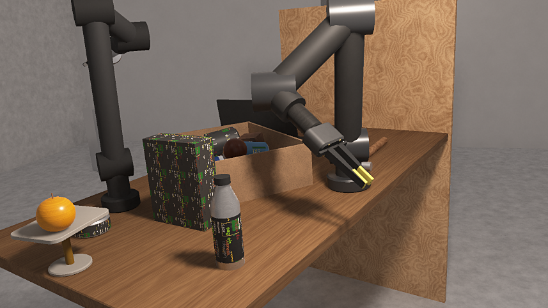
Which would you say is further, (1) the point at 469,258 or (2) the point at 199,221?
(1) the point at 469,258

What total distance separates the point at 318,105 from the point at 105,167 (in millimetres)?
1101

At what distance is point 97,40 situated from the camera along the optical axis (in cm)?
101.1

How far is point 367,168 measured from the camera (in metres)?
1.340

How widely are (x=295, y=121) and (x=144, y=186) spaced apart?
0.591 m

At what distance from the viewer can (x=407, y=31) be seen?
1712 mm

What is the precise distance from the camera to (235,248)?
0.836 metres

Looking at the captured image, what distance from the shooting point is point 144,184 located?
1.369m

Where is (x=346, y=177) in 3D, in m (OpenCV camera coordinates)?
(0.189, 0.063, 1.197)

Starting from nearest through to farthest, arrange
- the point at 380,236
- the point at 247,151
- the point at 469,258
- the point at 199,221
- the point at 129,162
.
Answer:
the point at 199,221
the point at 129,162
the point at 247,151
the point at 380,236
the point at 469,258

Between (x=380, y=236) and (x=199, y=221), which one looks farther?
(x=380, y=236)

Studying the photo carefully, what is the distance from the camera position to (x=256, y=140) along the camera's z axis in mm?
1362

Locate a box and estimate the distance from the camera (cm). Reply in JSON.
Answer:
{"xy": [181, 179], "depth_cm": 100.8}

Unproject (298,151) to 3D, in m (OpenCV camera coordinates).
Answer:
(0.067, -0.008, 1.224)

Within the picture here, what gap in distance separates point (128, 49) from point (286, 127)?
60.1 cm

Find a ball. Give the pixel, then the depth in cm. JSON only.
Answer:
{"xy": [234, 148], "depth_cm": 119.7}

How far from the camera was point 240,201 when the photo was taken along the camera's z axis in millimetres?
1172

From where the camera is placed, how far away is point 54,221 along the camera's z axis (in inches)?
31.34

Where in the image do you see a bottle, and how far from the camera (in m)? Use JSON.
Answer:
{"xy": [226, 225], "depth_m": 0.819}

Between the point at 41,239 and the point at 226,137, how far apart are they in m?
0.713
